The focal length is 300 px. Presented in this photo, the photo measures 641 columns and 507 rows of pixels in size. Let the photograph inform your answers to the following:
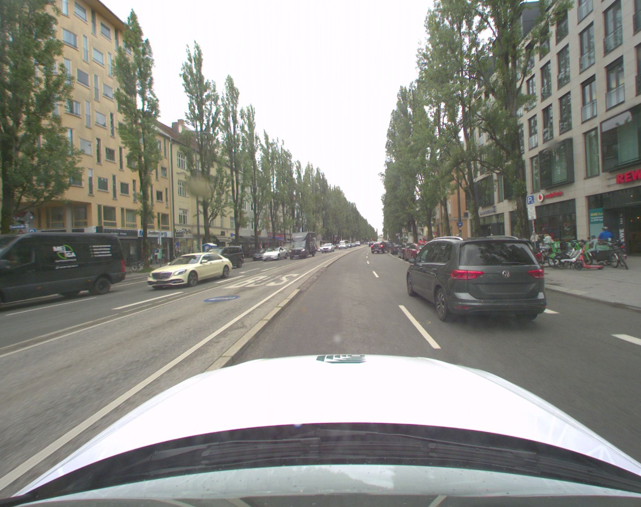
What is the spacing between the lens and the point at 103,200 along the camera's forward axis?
2946cm

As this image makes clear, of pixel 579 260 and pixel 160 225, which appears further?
pixel 160 225

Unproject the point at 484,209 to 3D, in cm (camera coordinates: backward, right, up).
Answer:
(-3400, 1958, 514)

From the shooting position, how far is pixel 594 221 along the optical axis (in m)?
18.9

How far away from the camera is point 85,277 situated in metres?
12.6

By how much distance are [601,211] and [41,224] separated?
45802 millimetres

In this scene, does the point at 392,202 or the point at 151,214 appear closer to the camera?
the point at 151,214

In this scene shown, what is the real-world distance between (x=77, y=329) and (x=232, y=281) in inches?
316

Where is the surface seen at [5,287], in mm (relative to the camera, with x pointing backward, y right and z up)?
(-10203, -10070, -1050)

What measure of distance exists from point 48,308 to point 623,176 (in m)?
27.7

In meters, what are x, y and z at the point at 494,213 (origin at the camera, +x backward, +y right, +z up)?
(-31.70, 19.39, 4.41)

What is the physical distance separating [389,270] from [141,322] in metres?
12.7

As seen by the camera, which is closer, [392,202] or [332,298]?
[332,298]

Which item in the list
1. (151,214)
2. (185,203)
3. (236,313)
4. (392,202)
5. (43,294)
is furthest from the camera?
(392,202)

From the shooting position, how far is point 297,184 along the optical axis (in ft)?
230

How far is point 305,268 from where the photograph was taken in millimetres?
18242

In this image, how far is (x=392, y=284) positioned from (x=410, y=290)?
2.55 meters

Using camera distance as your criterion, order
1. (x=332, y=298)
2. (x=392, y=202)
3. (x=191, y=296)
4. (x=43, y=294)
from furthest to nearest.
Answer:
(x=392, y=202) > (x=43, y=294) > (x=191, y=296) > (x=332, y=298)

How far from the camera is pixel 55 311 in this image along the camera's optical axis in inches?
376

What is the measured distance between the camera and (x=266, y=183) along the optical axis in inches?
1896

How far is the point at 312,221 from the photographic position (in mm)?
77576

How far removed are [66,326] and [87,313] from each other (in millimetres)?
1713

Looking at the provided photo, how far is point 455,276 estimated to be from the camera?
502 centimetres
